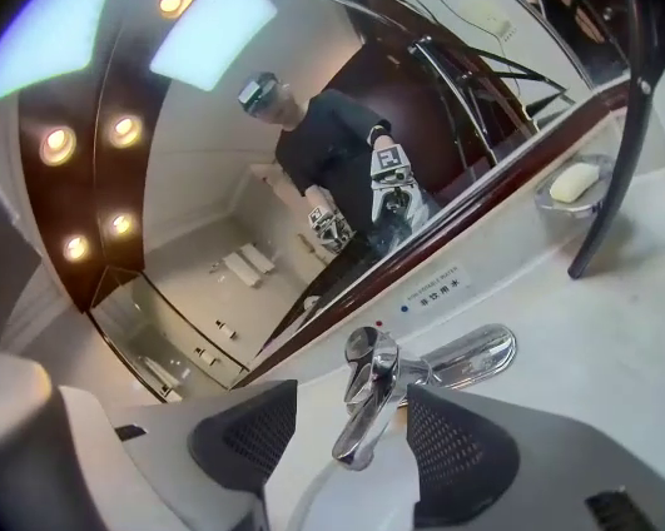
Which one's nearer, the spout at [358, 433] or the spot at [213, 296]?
Should be the spout at [358, 433].
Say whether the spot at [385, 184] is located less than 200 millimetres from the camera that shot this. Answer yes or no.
no
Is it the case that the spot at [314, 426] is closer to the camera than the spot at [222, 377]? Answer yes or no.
yes
